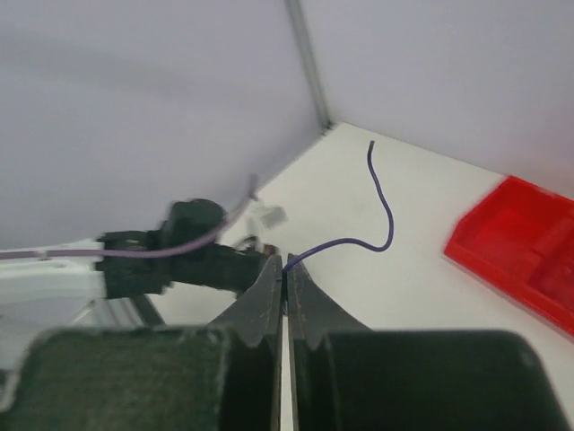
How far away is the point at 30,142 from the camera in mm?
630

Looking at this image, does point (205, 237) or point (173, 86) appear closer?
point (205, 237)

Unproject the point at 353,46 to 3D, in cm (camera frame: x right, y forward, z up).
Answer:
(15.0, 79.4, 39.7)

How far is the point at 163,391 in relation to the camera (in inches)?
1.18

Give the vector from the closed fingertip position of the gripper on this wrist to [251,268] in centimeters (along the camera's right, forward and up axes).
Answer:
(-5.0, 34.1, -5.0)

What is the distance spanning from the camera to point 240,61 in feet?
2.69

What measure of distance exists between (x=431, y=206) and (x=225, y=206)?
1.764ft

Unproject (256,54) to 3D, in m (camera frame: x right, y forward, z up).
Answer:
(-0.075, 0.835, 0.398)

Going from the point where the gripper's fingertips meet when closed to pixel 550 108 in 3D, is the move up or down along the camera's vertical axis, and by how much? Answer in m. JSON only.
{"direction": "up", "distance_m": 0.200}

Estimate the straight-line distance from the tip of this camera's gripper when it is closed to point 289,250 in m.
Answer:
0.62

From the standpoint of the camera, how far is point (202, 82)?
0.78 metres

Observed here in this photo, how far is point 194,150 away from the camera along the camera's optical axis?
0.84 metres

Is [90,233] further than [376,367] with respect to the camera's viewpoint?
Yes

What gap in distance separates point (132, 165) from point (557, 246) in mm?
803

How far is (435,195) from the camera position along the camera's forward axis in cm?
74.4

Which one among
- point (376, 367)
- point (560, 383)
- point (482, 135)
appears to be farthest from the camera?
point (482, 135)

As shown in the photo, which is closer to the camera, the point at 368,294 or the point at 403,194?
the point at 368,294

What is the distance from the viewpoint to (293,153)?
105.6 centimetres

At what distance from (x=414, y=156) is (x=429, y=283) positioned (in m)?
0.35

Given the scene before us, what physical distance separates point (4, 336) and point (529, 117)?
3.678 ft

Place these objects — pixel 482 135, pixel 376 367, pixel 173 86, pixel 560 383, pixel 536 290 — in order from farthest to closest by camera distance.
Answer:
pixel 173 86, pixel 482 135, pixel 536 290, pixel 560 383, pixel 376 367

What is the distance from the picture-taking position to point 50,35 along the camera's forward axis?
0.58 meters

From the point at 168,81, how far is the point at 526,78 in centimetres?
66.8

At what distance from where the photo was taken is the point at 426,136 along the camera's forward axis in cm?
80.9

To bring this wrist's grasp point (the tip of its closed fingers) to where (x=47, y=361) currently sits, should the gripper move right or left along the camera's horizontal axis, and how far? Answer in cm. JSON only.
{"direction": "left", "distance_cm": 2.1}

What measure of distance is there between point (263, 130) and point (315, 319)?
0.91 m

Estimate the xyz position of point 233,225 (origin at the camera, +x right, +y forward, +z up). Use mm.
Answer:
(-135, 868, -13)
